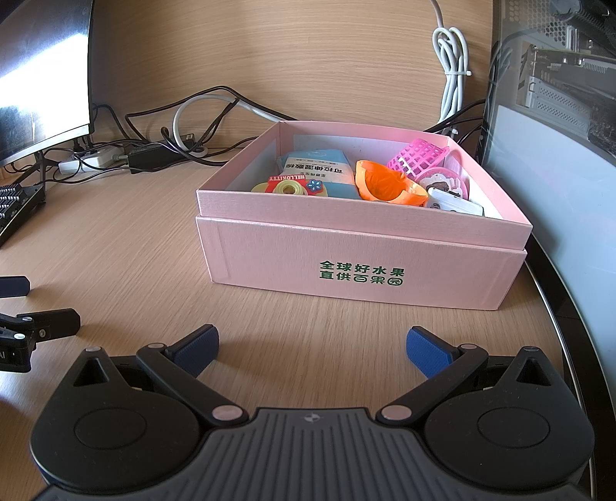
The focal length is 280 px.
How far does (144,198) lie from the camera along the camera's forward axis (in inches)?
12.28

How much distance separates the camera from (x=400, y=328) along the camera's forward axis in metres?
0.17

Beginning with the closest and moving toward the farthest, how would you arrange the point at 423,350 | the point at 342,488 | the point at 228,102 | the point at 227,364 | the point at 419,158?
the point at 342,488 < the point at 423,350 < the point at 227,364 < the point at 419,158 < the point at 228,102

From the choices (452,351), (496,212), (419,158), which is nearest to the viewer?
(452,351)

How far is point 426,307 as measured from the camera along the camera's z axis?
0.18m

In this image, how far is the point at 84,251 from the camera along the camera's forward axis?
22.7 cm

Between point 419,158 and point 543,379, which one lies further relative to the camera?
point 419,158

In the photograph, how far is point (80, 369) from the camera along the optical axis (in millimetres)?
60

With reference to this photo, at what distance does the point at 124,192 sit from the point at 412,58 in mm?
440

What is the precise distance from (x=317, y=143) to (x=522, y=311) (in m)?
0.27

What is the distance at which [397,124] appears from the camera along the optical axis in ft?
1.22

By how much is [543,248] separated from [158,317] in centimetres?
28.5

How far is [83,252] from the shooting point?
226 mm

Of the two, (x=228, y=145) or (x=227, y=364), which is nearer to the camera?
(x=227, y=364)

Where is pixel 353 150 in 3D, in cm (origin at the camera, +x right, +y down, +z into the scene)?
(4.8, -12.5, 31.2)

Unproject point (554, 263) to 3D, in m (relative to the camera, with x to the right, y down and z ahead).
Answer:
(0.176, 0.002, 0.152)

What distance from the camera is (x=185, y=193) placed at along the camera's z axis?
0.32 metres

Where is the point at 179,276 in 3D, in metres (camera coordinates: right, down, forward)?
(-0.100, 0.013, 0.202)

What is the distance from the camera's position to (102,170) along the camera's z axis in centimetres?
42.2

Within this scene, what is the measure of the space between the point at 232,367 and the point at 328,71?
388mm

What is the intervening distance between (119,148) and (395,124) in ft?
1.70

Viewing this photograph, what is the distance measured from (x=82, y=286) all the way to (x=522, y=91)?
50.5cm

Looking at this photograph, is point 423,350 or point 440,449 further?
point 423,350
